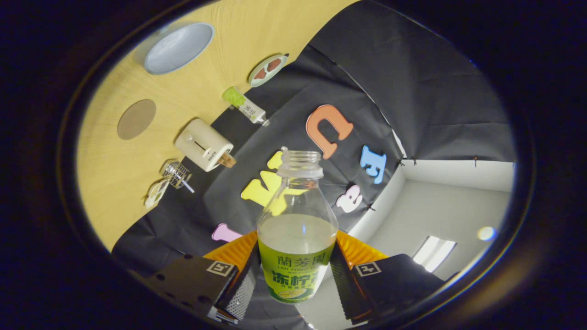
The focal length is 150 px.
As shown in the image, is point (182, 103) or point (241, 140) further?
point (241, 140)

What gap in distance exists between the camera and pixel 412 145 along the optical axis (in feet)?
2.996

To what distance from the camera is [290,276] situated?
0.081 meters

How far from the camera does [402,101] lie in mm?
669

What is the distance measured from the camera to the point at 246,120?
0.655m

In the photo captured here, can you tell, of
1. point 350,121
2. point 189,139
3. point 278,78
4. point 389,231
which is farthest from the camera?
point 389,231

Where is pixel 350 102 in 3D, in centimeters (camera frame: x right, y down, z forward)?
(34.2, -48.7, 82.1)

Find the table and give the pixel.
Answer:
[114,151]

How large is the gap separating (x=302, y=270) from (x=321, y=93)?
885 mm

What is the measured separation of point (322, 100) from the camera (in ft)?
2.485

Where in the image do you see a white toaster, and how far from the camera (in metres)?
(205,145), 0.364 metres

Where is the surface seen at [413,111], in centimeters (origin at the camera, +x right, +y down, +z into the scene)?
(75.5, -42.3, 66.2)

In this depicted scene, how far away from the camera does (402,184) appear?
1343 mm

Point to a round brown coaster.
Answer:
[136,119]

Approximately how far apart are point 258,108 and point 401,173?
60.56 inches

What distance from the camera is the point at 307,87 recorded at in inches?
27.55

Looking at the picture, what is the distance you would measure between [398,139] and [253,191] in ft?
4.144

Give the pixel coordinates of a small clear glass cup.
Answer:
[170, 168]

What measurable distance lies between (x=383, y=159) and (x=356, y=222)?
2.243 ft

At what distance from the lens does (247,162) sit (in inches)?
28.33

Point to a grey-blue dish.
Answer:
[178,48]

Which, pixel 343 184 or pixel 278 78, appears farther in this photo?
pixel 343 184
